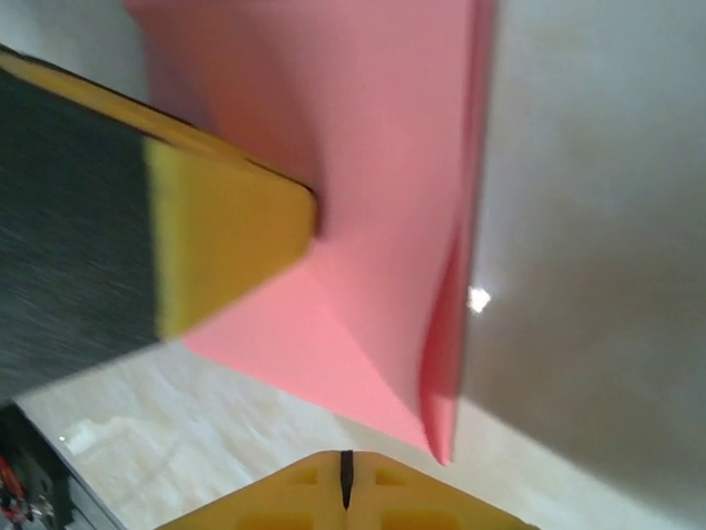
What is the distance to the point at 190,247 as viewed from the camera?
87mm

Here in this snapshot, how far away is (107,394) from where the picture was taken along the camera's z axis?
218 mm

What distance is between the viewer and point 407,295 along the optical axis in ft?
0.351

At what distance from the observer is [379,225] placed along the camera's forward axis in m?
0.107

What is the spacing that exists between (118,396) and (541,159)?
0.647 feet

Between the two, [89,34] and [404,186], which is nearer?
[404,186]

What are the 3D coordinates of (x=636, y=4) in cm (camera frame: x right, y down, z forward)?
(3.9, -3.6, 7.1)

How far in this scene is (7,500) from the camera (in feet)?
1.160

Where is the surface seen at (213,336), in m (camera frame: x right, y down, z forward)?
(-0.043, 0.022, 0.155)

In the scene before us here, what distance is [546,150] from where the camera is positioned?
0.083 meters

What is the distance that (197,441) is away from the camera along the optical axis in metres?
0.181

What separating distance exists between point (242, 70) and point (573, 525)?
120 mm

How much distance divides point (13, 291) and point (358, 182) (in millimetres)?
65

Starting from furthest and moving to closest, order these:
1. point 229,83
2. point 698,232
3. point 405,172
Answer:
point 229,83 → point 405,172 → point 698,232

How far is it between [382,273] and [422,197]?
2.0 cm

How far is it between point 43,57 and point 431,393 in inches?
6.54

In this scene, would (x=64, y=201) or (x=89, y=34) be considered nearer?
(x=64, y=201)

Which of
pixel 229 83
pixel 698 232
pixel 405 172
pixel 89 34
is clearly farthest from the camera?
pixel 89 34

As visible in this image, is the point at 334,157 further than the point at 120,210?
Yes

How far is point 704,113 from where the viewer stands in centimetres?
7.0

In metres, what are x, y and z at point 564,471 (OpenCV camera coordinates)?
(0.041, 0.040, 0.096)

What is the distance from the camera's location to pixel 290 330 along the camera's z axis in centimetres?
13.3
